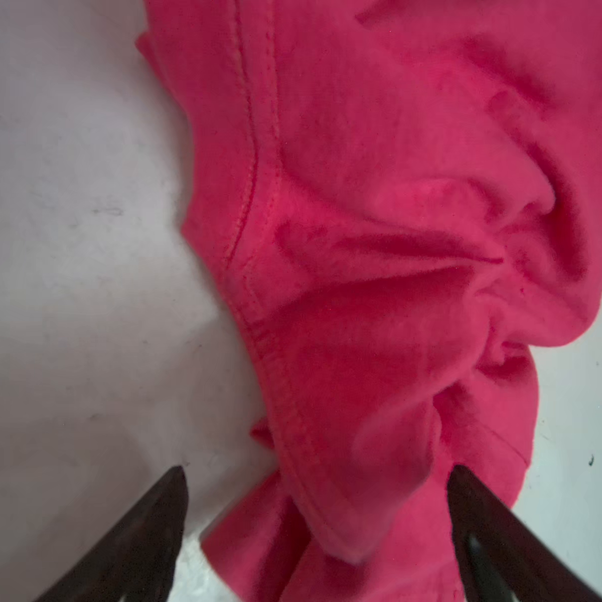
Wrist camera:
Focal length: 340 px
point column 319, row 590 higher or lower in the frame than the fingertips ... lower
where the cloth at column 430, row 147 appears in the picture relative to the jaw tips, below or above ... above
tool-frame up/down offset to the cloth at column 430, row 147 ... up 0.081 meters
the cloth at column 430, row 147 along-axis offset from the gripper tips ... 0.031 meters
